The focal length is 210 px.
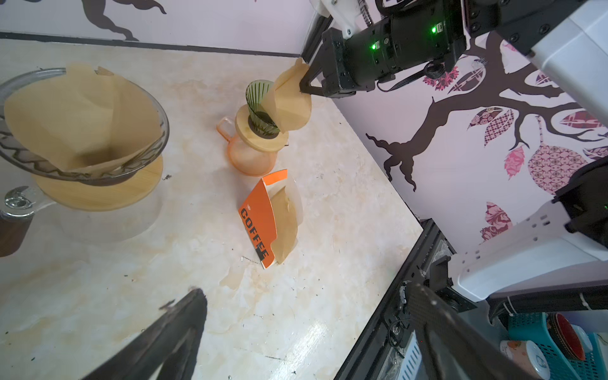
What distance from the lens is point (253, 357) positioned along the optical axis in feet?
1.004

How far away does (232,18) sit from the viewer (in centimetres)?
57.7

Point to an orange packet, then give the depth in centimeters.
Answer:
(260,227), 35.1 centimeters

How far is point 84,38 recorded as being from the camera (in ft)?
1.352

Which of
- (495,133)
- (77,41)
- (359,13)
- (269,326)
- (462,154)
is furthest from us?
(462,154)

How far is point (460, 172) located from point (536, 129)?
0.591 ft

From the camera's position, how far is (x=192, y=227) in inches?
13.53

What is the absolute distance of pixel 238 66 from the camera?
584 mm

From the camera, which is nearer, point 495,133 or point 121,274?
point 121,274

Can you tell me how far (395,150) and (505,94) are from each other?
301 mm

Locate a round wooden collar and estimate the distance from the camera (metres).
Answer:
(242, 127), 0.363 metres

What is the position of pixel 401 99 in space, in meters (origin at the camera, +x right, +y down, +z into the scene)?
(0.297, -0.241, 0.674)

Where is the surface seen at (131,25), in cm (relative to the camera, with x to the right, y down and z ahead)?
(-37.8, -31.1, 45.2)

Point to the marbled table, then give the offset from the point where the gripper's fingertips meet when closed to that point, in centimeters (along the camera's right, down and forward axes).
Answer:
(98, 280), offset (-26.0, 6.5, 16.9)

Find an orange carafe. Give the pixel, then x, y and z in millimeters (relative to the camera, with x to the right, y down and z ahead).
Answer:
(250, 155), at (-111, -46, 407)

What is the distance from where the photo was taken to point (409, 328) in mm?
455

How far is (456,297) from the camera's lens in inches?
14.76

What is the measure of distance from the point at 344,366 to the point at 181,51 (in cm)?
70.5

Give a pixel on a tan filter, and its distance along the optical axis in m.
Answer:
[82,114], 0.195 m

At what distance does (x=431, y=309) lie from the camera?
80 mm

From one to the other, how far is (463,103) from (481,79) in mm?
62
